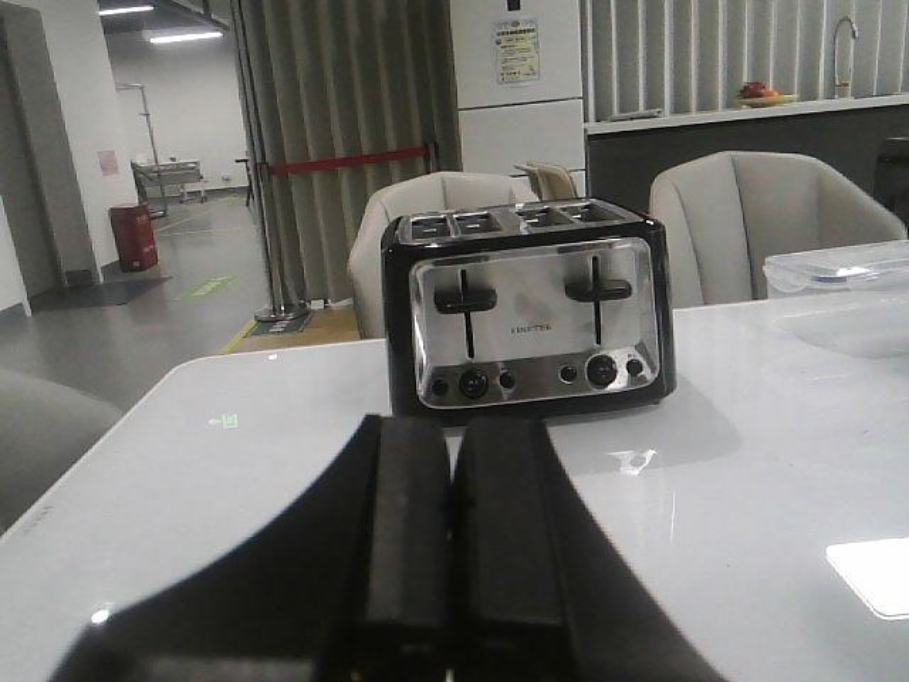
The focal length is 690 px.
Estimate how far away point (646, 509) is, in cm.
47.2
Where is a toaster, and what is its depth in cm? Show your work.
Location: (529, 309)
Edge pixels: (386, 323), (668, 297)
Size in the image = sqrt((668 - 386)^2 + (323 - 297)^2) = 283 px
Physical size ≈ 24.3 cm
Depth = focal length * physical size / size in the image = 690 * 24.3 / 283 = 59.2 cm
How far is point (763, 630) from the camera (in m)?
0.360
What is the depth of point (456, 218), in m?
0.728
